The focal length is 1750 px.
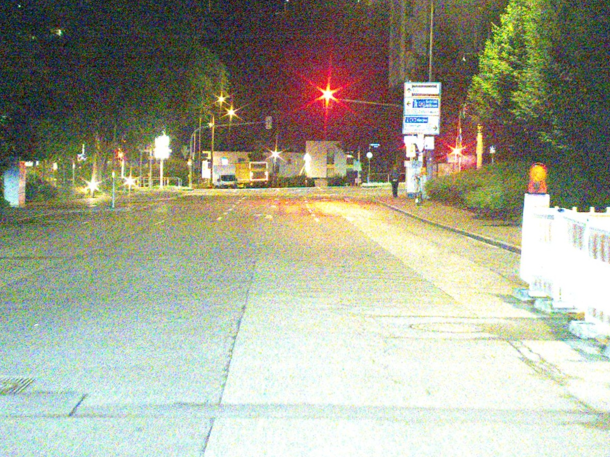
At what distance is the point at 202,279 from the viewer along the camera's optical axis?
2408 centimetres

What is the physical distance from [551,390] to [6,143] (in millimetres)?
46095

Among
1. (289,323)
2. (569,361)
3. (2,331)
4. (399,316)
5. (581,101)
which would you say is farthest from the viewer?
(581,101)

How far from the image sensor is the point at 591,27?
3739cm

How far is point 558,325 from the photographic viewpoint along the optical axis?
58.5 ft

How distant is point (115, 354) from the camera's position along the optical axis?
14286 mm

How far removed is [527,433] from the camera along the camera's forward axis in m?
10.5

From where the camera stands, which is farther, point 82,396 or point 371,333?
point 371,333

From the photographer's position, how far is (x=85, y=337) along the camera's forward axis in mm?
15707

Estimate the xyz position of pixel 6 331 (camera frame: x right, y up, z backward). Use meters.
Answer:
(-2.73, -0.94, -15.98)

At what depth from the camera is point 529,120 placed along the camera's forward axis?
4920cm

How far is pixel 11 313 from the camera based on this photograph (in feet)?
59.0

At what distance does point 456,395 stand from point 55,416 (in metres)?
2.93

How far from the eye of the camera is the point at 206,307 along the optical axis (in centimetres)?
1928

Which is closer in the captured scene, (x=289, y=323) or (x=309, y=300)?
(x=289, y=323)

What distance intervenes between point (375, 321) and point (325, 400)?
20.3ft

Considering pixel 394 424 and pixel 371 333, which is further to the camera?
pixel 371 333

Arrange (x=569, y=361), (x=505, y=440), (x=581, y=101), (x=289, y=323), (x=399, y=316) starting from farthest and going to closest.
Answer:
(x=581, y=101) → (x=399, y=316) → (x=289, y=323) → (x=569, y=361) → (x=505, y=440)

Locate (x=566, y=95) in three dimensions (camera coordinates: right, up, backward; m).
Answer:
(6.11, 3.08, -40.81)

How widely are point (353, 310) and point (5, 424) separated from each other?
9.13m

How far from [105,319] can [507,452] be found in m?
8.54

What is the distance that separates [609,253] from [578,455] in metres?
7.03

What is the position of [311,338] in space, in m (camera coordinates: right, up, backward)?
(0.06, -1.00, -16.02)
